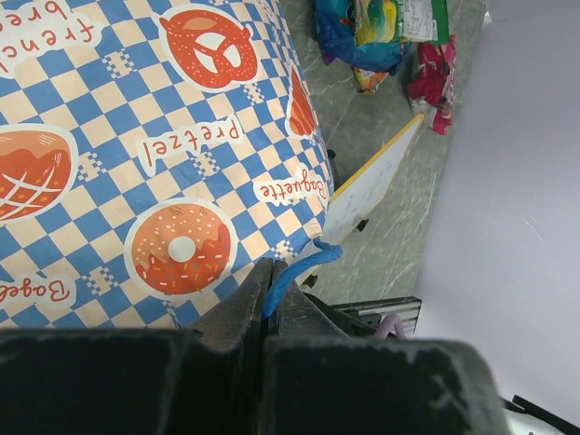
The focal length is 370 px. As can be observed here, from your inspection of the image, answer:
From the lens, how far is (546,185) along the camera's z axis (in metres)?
0.77

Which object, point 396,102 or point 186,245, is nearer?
point 186,245

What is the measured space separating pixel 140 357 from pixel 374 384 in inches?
0.85

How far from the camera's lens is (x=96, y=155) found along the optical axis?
0.531ft

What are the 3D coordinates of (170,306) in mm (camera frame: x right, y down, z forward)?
(-53, 40, 161)

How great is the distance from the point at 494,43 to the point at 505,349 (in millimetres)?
715

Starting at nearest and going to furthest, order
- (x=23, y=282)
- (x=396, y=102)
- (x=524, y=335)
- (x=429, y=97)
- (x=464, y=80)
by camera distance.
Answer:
(x=23, y=282) → (x=429, y=97) → (x=396, y=102) → (x=524, y=335) → (x=464, y=80)

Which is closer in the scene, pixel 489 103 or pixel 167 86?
pixel 167 86

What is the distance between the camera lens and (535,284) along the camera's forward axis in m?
0.76

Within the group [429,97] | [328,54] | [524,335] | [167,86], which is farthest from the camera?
[524,335]

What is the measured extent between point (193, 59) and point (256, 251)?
0.10m

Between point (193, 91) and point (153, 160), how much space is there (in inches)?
1.58

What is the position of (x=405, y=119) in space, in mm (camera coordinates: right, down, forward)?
(229, -194, 723)

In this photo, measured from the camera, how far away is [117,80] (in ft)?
0.55

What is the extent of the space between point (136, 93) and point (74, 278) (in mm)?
87

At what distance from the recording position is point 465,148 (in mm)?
897

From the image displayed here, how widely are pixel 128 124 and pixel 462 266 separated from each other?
880 mm

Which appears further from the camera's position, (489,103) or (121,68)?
(489,103)

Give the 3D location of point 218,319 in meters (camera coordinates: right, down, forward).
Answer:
(-0.017, 0.024, 0.086)

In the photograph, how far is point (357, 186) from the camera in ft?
1.52

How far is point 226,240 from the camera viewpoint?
17.4cm

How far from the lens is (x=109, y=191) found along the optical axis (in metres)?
0.16

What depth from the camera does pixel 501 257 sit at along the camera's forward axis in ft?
2.68
